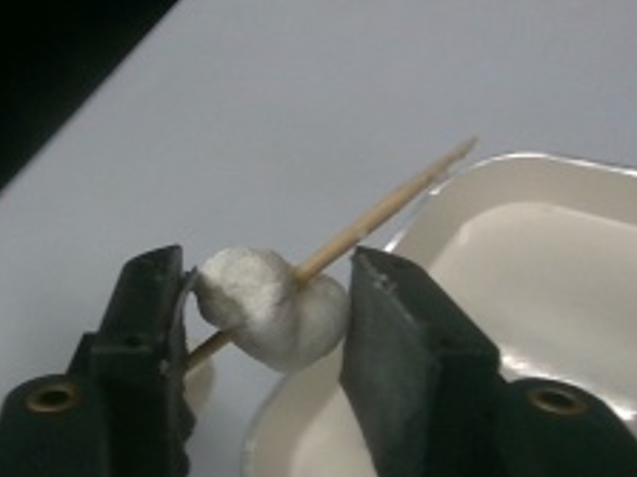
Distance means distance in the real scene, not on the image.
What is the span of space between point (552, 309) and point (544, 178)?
0.151 ft

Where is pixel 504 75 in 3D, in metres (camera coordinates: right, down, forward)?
(0.076, -0.068, 0.283)

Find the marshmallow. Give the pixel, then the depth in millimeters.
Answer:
[272, 304], 95 millimeters

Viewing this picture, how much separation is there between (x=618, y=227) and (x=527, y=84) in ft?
0.28

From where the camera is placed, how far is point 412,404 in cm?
8.0

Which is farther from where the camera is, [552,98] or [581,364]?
[552,98]

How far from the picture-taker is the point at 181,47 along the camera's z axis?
0.43 metres

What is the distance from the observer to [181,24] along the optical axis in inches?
17.98

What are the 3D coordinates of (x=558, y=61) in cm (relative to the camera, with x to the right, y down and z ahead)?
(9.4, -7.1, 27.5)

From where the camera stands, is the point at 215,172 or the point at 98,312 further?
the point at 215,172

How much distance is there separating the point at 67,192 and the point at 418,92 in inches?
8.77

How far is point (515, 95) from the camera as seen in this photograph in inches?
10.75

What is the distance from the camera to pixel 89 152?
15.62 inches

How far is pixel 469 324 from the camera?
8.2 cm

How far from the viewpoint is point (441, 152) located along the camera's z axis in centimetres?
27.0

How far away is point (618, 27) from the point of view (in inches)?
10.79

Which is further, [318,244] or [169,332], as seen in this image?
[318,244]

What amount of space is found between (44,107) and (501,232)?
2.547 feet
